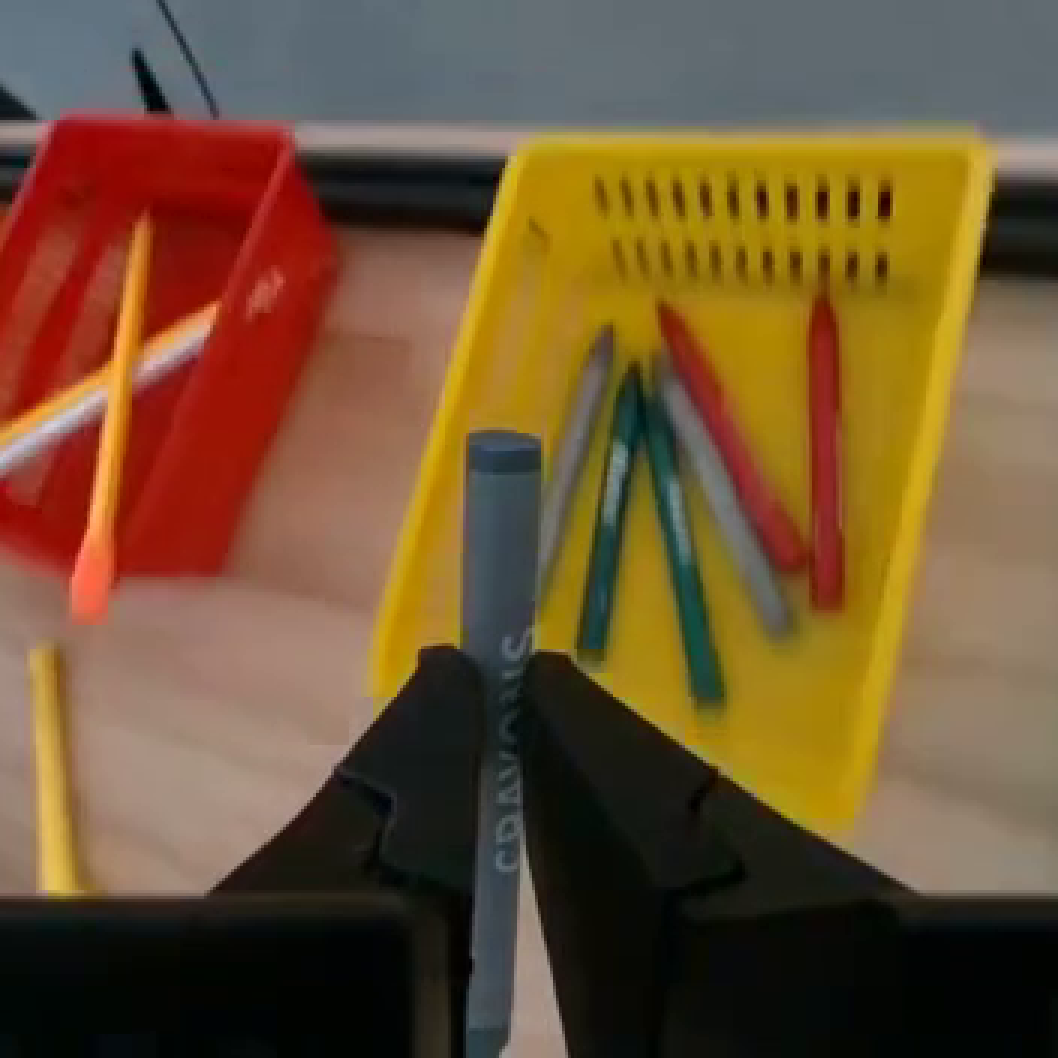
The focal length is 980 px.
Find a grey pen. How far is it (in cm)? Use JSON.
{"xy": [677, 407], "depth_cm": 27.3}
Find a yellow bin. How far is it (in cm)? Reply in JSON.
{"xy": [731, 220], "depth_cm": 25.6}
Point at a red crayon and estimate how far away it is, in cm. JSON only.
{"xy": [764, 506], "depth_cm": 25.5}
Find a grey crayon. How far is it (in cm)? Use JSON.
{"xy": [590, 386], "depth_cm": 28.4}
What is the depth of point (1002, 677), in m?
0.230
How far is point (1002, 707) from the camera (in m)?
0.228
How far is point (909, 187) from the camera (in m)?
0.224
